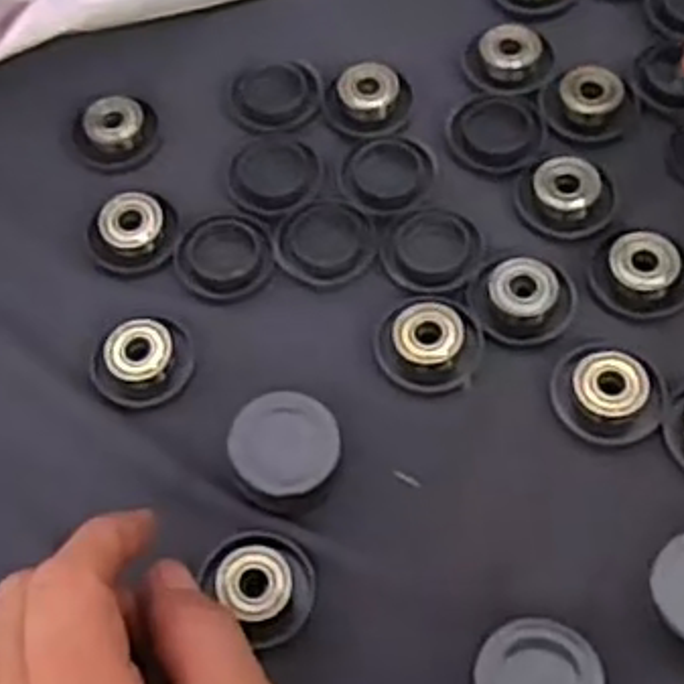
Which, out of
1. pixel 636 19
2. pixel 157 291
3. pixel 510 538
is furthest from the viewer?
pixel 636 19

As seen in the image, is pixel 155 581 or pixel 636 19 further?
pixel 636 19

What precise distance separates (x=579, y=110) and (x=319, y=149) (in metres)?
0.092

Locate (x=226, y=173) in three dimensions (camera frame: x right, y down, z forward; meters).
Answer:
(-0.041, -0.059, 0.430)

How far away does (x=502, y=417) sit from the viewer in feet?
1.261

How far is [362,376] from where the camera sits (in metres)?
0.394

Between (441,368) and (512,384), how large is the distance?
0.074ft

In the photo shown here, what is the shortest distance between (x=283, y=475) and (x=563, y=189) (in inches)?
5.47

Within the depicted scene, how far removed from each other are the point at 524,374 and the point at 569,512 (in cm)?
4.6

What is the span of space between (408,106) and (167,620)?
0.682 feet

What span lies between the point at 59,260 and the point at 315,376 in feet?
0.324

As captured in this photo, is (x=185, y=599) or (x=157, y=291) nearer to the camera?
(x=185, y=599)

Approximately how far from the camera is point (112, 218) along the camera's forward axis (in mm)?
415

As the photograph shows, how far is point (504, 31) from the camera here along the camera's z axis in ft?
1.460

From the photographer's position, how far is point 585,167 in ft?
1.364

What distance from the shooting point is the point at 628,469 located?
1.235 feet

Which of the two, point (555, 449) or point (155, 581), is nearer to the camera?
point (155, 581)

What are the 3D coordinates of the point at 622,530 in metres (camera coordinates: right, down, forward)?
(0.081, 0.055, 0.369)

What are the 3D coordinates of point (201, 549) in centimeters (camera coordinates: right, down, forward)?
(-4.1, 6.1, 36.2)

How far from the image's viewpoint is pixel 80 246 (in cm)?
41.7

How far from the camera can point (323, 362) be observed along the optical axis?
0.398m

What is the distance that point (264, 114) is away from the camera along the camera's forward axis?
44.2 cm

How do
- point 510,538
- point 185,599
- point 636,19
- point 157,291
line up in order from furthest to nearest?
point 636,19 → point 157,291 → point 510,538 → point 185,599
